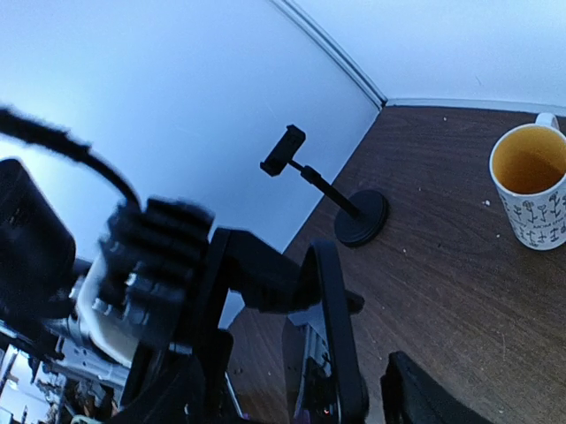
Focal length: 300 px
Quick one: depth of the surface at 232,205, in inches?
25.7 in

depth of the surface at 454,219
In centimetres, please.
38.0 cm

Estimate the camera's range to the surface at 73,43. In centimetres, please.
42.3 cm

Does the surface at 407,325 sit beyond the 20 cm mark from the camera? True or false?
true

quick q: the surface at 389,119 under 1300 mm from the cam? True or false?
true

